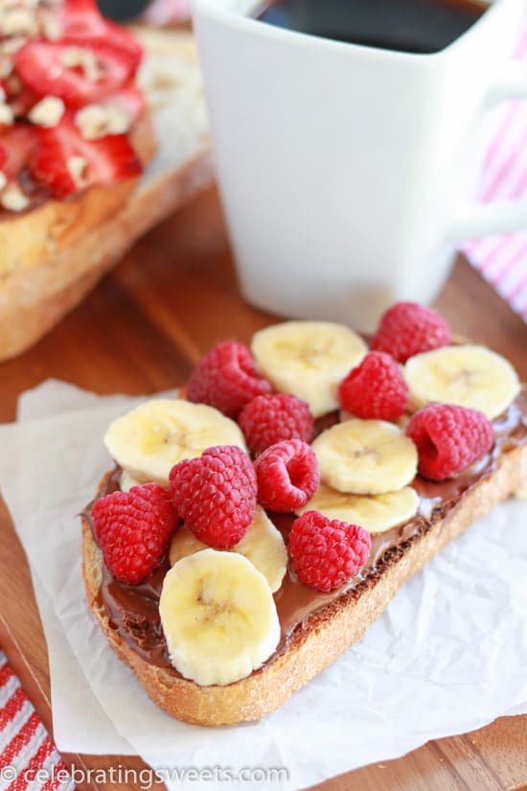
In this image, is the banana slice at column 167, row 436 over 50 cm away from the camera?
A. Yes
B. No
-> B
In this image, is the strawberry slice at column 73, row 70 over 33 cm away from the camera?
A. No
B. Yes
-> B
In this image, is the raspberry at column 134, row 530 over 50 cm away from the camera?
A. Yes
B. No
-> B
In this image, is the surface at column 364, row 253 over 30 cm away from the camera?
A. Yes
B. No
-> A
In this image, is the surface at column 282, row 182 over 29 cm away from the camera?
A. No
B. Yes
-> B
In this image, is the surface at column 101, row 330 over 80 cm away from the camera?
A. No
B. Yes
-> A
